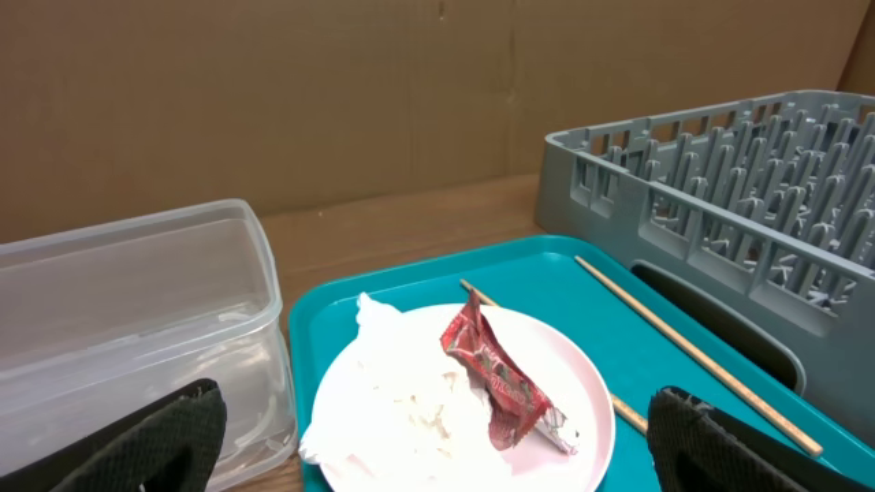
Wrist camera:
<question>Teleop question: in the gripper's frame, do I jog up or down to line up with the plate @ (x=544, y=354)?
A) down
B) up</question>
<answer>A</answer>
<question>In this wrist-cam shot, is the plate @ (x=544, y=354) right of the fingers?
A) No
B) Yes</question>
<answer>B</answer>
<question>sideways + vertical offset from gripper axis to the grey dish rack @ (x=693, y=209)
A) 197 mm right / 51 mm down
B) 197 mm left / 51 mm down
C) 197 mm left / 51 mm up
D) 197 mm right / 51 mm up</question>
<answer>A</answer>
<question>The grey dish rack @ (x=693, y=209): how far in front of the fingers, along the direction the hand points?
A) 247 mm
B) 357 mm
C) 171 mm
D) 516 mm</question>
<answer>A</answer>
